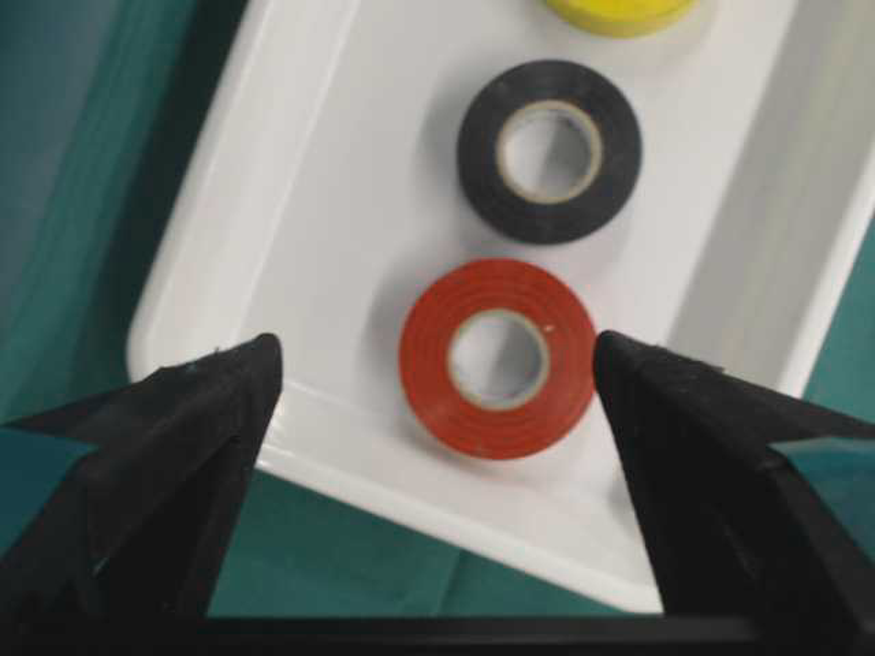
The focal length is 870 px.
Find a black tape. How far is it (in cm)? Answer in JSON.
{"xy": [527, 219], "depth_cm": 31.3}
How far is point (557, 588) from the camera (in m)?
0.335
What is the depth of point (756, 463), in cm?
9.8
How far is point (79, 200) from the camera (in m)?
0.343
